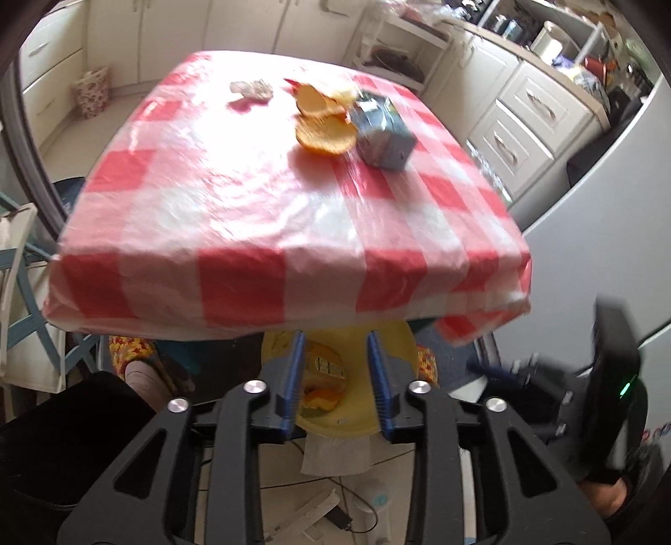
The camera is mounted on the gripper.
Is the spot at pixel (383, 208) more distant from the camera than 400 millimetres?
nope
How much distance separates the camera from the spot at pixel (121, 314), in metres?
Looks like 0.128 metres.
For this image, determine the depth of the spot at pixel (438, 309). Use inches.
That's 9.4 inches.
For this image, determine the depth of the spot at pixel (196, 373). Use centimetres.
43.4 centimetres from the camera.
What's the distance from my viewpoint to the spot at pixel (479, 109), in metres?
It's 0.730 metres away.
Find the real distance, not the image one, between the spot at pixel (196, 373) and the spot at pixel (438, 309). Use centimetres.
45.7 centimetres or so.
